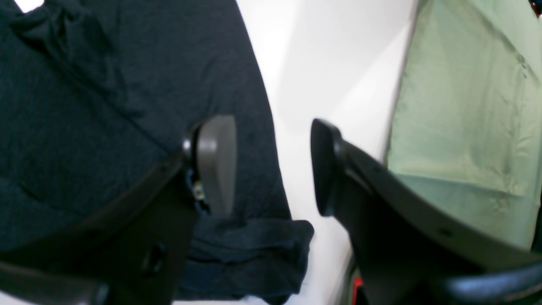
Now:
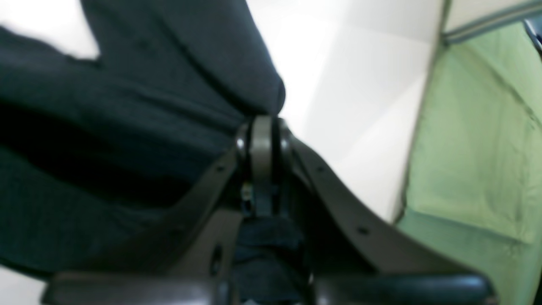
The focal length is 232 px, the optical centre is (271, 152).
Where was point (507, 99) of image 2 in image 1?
[498, 46]
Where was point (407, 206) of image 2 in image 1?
[388, 170]
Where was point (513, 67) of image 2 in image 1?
[507, 10]
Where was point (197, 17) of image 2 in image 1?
out of view
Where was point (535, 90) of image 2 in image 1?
[529, 35]
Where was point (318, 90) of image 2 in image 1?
[285, 53]
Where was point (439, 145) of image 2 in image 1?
[423, 103]
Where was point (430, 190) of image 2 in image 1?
[413, 151]
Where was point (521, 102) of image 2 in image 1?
[513, 50]
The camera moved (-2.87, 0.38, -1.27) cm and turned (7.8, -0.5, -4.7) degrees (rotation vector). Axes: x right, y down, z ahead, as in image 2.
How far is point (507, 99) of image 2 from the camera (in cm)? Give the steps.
In image 1: (498, 46)
Lens distortion: small
Corrected for the turn = (498, 46) rotated by (-7.8, 0.5, 4.7) degrees = (498, 99)
Disparity in x = 498 - 507 = -9 px, too small to triangulate
Depth by eye ~ 42.9 cm
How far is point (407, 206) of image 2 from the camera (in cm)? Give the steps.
In image 1: (388, 170)
Lens distortion: small
Corrected for the turn = (388, 170) rotated by (-7.8, 0.5, 4.7) degrees = (390, 212)
Disparity in x = 390 - 407 = -17 px
Pixels from centre = 390 - 271 = 119 px
Depth = (focal length * move right - pixels from centre * move ahead) / disparity = (232 * (-2.87) - 119 * (-1.27)) / (-17) = (-665.84 - (-151.13)) / (-17) = -514.71 / (-17) = 30.3 cm
